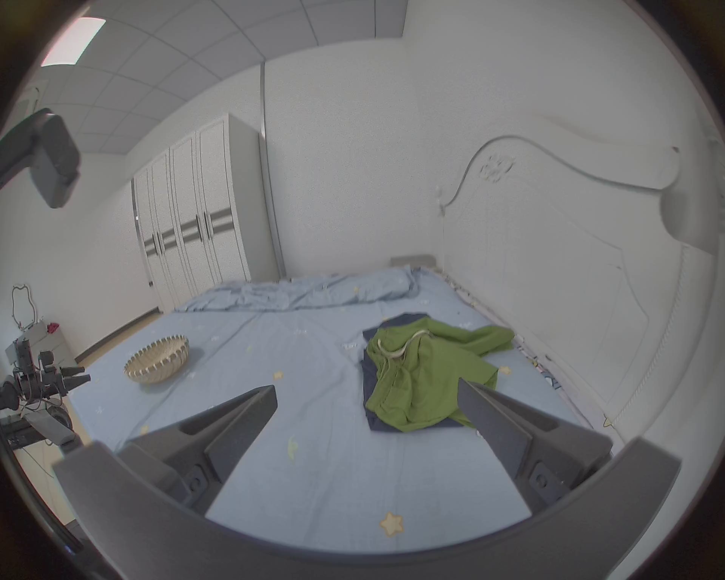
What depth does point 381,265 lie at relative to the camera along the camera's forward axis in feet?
6.315

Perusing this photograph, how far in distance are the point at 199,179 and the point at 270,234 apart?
869 millimetres

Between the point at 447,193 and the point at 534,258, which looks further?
the point at 447,193

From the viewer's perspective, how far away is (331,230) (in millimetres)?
1863

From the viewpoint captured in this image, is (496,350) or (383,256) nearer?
(496,350)

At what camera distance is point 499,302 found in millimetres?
643

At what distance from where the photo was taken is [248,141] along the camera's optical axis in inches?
54.77

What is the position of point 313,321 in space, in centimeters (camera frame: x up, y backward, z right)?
(-12.9, -80.7, -20.0)

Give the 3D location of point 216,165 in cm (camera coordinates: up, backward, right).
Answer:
(103.1, -121.4, -119.8)

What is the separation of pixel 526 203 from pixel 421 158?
4.967 feet

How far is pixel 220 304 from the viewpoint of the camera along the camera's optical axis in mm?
1032

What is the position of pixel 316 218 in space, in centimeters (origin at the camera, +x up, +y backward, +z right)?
(70.9, -183.0, -43.6)

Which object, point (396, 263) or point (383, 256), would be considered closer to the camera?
point (396, 263)

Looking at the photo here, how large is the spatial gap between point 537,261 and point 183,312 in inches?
72.64

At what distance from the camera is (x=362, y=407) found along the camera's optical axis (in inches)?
15.18

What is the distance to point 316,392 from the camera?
1.437 feet

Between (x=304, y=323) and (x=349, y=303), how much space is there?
0.245 m

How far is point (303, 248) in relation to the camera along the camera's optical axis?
76.28 inches

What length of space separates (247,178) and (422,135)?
1650 mm

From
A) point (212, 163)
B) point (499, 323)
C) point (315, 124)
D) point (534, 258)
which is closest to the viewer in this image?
point (534, 258)

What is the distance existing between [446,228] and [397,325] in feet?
2.595

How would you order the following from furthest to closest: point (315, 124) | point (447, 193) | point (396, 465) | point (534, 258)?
point (315, 124) → point (447, 193) → point (534, 258) → point (396, 465)

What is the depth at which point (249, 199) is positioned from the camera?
150.6 centimetres
